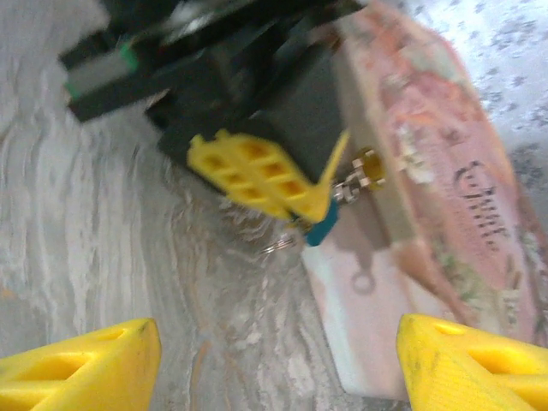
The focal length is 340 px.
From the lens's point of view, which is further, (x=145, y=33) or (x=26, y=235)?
(x=26, y=235)

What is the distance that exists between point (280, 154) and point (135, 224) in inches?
3.82

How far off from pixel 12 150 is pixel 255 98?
122 mm

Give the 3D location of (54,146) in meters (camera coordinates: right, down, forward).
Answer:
(-0.105, -0.028, 0.157)

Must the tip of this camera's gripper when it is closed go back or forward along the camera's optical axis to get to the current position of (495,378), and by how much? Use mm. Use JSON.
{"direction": "back", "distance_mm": 33}

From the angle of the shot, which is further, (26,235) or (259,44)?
(26,235)

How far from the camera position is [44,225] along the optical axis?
0.472 feet

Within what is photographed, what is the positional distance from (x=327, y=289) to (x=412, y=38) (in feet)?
0.62

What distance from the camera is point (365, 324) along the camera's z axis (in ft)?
0.60

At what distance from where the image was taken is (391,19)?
231 mm

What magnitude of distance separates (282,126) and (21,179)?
0.12 metres

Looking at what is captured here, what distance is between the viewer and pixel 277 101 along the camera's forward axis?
3.76 inches

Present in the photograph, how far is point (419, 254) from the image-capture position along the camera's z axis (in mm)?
153

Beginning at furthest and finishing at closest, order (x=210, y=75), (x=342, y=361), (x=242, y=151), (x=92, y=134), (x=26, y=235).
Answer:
(x=342, y=361) → (x=92, y=134) → (x=26, y=235) → (x=242, y=151) → (x=210, y=75)

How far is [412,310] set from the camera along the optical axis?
0.16 metres

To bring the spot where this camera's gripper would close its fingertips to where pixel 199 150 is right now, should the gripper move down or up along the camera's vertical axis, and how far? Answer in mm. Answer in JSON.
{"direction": "up", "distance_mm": 55}

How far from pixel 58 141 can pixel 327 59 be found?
0.428 feet

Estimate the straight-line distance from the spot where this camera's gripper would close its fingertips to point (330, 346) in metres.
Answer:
0.13

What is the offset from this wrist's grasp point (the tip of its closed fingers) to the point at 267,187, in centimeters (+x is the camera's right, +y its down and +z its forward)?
(-0.4, -4.2, 3.3)

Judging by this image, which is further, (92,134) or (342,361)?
(342,361)

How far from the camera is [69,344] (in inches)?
2.96

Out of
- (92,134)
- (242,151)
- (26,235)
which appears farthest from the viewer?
(92,134)

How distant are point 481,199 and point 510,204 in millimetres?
46

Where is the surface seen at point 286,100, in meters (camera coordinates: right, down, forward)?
(0.003, -0.031, 0.097)

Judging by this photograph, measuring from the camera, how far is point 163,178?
0.604 ft

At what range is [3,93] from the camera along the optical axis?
0.501ft

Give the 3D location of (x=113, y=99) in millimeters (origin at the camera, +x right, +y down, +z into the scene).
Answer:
(-51, -33, 104)
